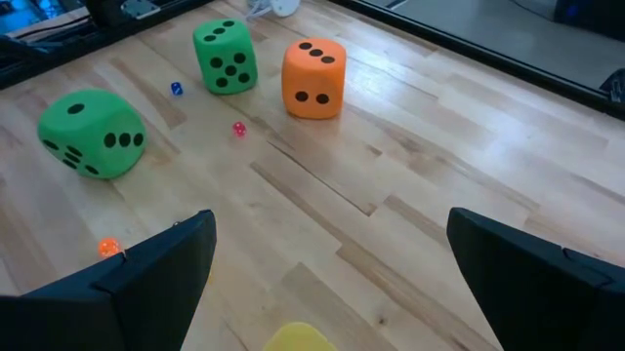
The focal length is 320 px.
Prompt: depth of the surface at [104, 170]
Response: 37.1 cm

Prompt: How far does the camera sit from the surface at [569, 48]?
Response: 197.3 cm

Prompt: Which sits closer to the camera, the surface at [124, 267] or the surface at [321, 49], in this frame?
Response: the surface at [124, 267]

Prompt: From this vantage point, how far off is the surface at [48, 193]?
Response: 38.0 cm

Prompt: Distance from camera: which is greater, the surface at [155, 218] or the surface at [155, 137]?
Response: the surface at [155, 137]

